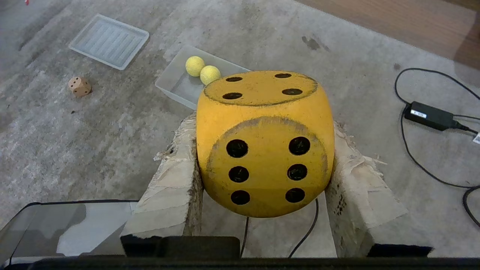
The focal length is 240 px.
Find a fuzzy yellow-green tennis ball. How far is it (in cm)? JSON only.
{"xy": [195, 64], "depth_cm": 78.7}
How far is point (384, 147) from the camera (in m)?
0.704
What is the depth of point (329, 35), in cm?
86.1
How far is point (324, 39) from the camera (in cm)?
85.5
